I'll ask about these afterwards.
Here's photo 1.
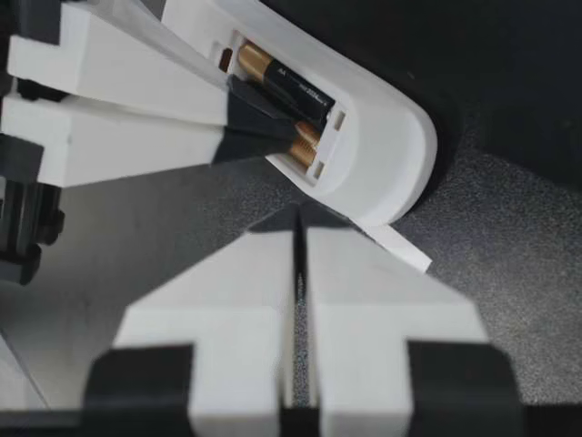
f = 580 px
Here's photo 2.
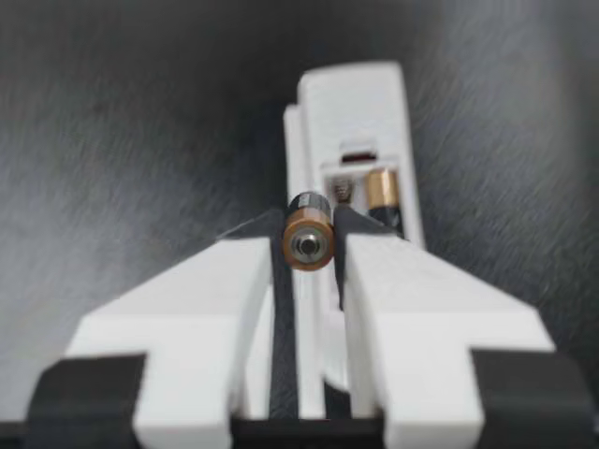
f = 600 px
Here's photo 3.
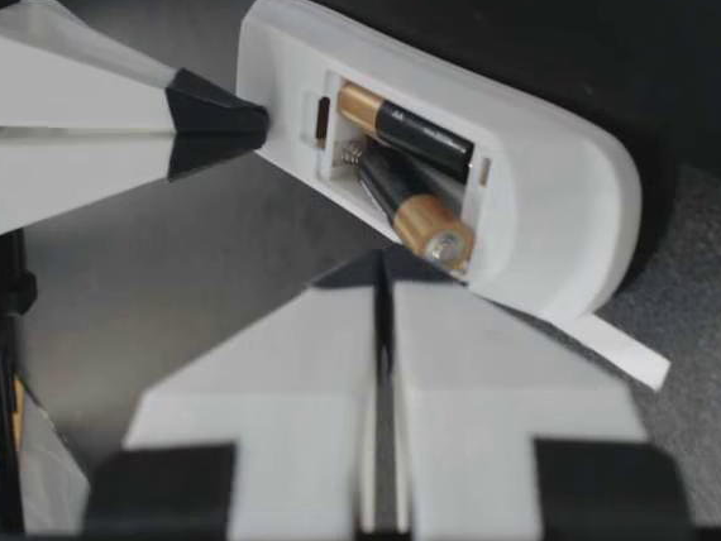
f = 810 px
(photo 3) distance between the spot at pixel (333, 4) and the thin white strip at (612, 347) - 13.5 centimeters.
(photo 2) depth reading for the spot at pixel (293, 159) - 27.4 centimeters.
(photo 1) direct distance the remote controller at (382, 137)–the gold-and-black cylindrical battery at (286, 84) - 4.3 centimeters.
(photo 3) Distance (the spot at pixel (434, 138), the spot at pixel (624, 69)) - 4.5 centimeters.
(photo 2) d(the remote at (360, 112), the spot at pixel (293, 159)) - 3.9 centimeters.
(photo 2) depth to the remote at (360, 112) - 25.3 centimeters.
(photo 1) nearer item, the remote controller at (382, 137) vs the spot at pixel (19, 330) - The remote controller at (382, 137).
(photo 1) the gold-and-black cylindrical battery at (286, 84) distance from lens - 20.9 centimeters.
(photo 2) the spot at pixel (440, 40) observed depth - 29.4 centimeters.
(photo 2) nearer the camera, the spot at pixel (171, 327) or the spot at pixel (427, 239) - The spot at pixel (171, 327).
